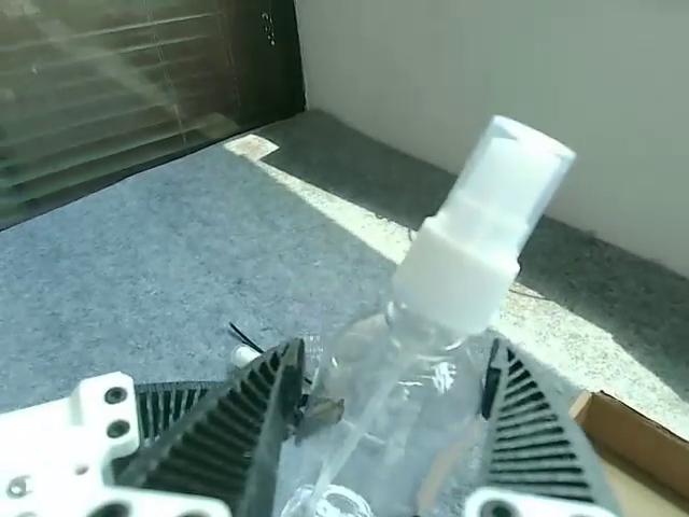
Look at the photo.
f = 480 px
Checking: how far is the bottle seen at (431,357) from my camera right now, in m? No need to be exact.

0.11 m

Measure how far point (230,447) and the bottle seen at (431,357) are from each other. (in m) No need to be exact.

0.05 m

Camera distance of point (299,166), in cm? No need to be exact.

60 cm

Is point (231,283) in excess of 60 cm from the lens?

nope

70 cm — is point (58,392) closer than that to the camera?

yep

